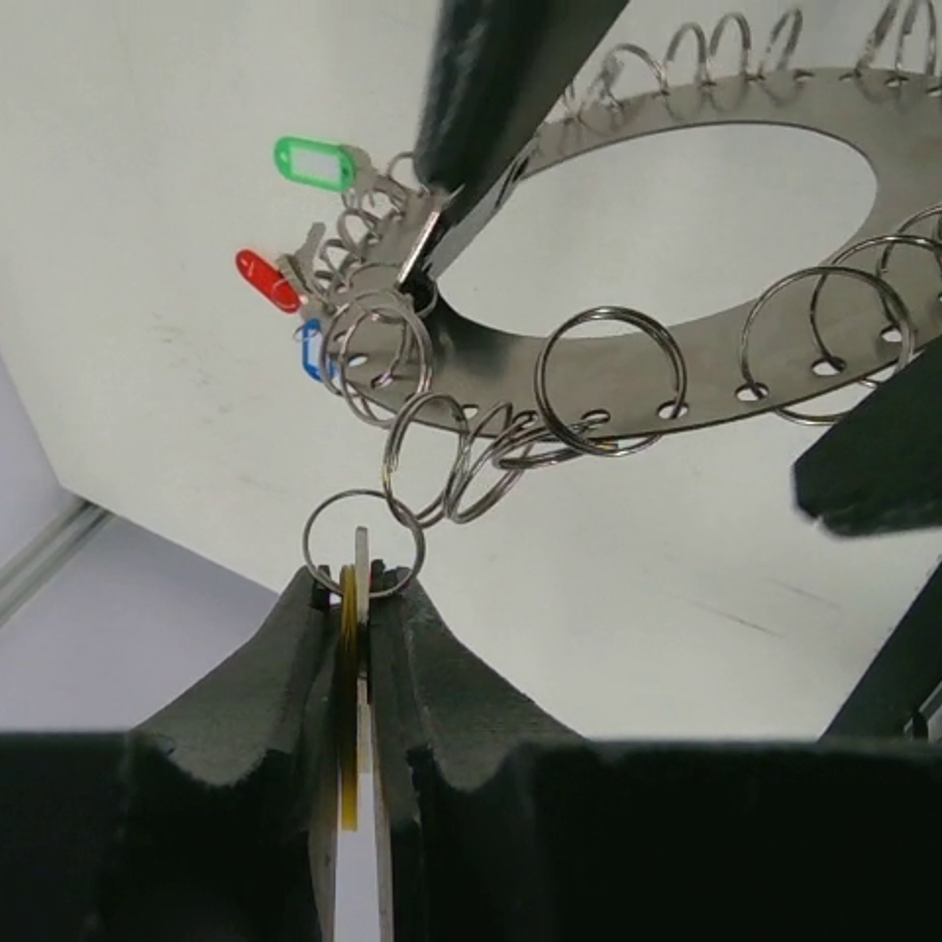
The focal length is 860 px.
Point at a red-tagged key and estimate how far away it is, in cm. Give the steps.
Location: (256, 269)
Endpoints: (239, 252), (298, 310)
Size in the image = sqrt((298 - 239)^2 + (310 - 252)^2) = 83 px
Real size: about 4.7 cm
Depth = focal length * real size / size in the image = 860 * 4.7 / 83 = 48.7 cm
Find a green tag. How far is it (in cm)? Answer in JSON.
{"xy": [313, 165], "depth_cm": 41.8}
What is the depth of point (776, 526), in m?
0.414
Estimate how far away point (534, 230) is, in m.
0.378
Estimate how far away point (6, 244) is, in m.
0.620
